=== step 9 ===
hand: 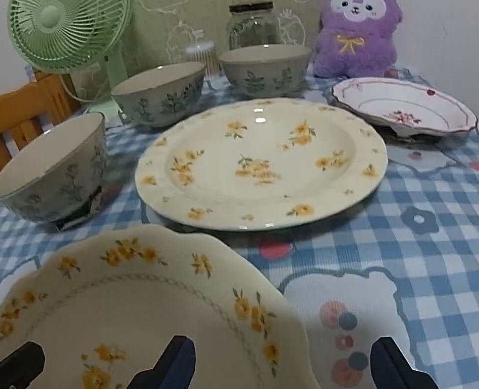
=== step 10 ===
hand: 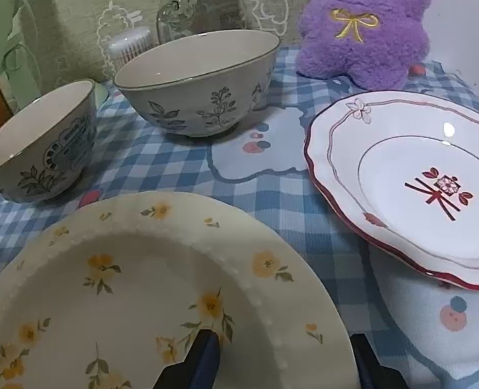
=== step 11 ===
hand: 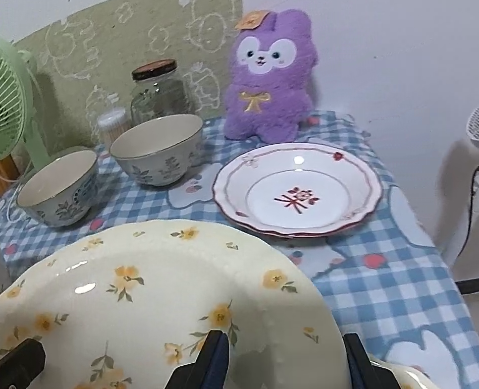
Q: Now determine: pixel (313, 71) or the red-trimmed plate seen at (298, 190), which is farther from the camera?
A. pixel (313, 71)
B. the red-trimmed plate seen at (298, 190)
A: A
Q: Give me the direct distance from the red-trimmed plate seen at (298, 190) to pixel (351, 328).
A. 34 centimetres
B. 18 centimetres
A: B
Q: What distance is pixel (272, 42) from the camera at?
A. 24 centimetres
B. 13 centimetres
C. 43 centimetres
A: C
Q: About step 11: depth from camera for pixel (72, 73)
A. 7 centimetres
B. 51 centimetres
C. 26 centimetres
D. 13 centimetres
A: B
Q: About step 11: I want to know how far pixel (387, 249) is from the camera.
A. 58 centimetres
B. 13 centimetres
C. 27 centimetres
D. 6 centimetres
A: C
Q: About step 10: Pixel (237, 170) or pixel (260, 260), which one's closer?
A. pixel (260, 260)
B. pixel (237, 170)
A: A
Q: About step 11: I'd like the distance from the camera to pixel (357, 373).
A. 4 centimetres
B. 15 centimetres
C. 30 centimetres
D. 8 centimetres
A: D
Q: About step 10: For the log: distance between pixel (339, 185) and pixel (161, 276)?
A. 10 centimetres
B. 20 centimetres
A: A
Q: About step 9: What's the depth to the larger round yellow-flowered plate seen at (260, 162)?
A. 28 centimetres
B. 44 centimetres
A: A
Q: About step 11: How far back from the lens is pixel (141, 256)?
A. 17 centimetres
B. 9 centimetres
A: A
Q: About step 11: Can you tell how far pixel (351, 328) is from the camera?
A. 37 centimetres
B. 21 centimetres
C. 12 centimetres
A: B
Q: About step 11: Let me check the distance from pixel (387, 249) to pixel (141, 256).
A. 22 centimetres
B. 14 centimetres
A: A
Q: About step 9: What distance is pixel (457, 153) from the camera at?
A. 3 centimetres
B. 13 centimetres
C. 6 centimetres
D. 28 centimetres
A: D
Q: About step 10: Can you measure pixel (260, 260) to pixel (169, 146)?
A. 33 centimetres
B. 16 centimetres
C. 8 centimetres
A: B
